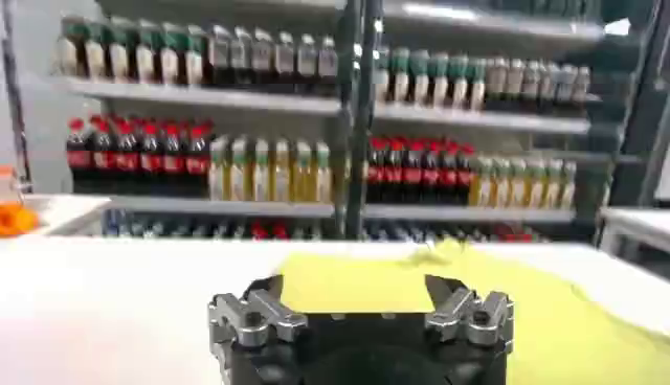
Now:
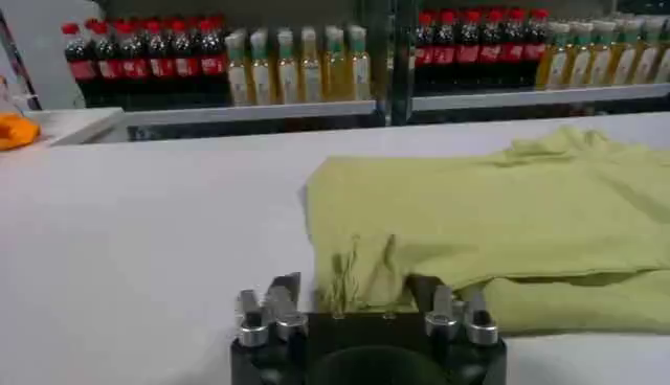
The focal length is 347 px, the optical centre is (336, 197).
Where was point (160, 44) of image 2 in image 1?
[153, 143]
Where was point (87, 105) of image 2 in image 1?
[75, 187]
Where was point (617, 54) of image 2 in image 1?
[529, 186]
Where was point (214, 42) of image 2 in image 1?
[200, 145]
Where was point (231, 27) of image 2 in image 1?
[217, 134]
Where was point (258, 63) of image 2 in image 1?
[235, 166]
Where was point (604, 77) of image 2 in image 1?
[521, 203]
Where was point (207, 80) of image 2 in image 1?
[190, 176]
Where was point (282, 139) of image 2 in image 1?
[245, 246]
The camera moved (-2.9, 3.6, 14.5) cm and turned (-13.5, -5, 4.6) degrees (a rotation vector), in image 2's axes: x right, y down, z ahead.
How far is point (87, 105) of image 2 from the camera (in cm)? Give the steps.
Same point in image 1: (75, 187)
Lens distortion: small
Corrected for the turn = (75, 187) rotated by (13.5, 5, -4.6) degrees = (110, 126)
Shift in x = 110 - 87 = 23 px
Pixels from centre = 110 - 336 = -226 px
Depth = (focal length × move right - pixels from centre × move ahead) / shift = (347 × (-2.9) - (-226) × 14.5) / 23 = (-1006.3 - (-3277)) / 23 = 2270.7 / 23 = 98.7 cm
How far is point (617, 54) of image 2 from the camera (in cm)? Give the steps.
Same point in image 1: (529, 186)
Lens distortion: small
Corrected for the turn = (529, 186) rotated by (13.5, 5, -4.6) degrees = (575, 80)
Shift in x = 575 - 617 = -42 px
Pixels from centre = 575 - 336 = 239 px
Depth = (focal length × move right - pixels from centre × move ahead) / shift = (347 × (-2.9) - 239 × 14.5) / (-42) = (-1006.3 - 3465.5) / (-42) = -4471.8 / (-42) = 106.5 cm
